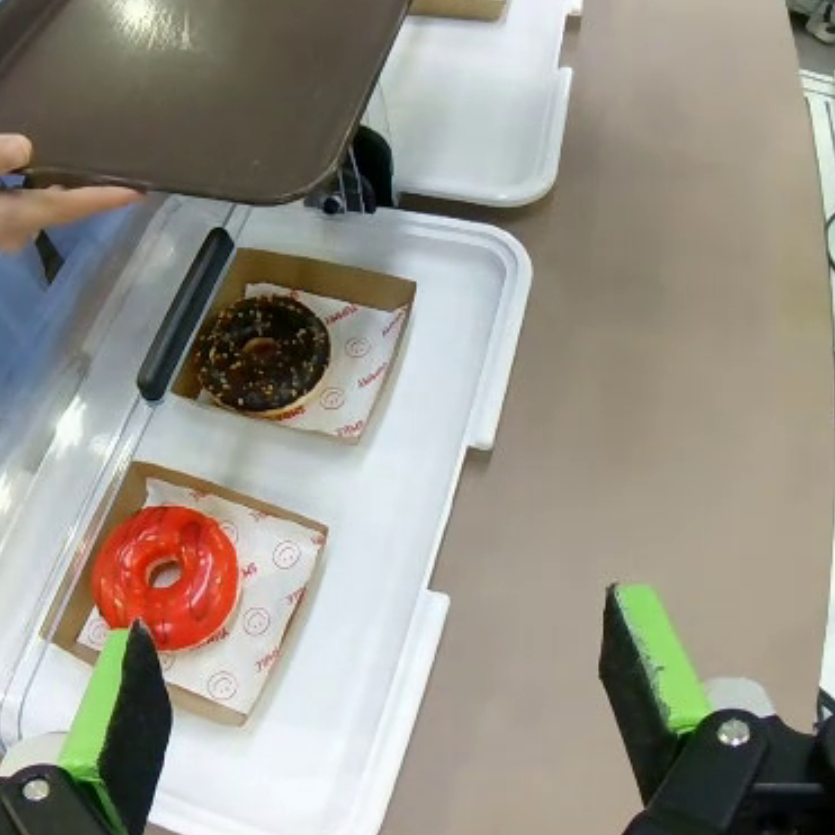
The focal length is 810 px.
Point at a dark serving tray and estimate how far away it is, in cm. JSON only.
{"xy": [196, 46], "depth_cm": 48.2}
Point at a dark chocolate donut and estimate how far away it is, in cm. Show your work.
Position in the image: (266, 345)
Edges: (217, 400), (308, 309)
Size in the image = √((308 - 217)² + (400 - 309)²) = 129 px
Real size ≈ 9.2 cm
Depth = focal length · real size / size in the image = 810 · 9.2 / 129 = 57.8 cm
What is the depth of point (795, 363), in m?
0.53
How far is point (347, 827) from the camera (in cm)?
40.1
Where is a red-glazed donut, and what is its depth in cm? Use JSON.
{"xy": [185, 611], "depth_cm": 46.0}
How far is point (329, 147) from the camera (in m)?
0.41
